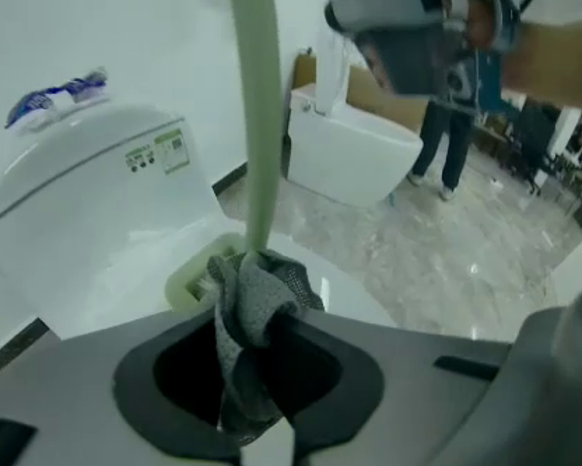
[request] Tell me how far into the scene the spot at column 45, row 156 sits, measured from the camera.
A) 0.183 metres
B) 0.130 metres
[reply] B
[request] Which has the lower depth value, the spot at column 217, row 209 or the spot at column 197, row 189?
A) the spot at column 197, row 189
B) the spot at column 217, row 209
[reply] A
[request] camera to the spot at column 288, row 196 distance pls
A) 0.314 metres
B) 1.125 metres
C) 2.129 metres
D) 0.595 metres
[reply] B
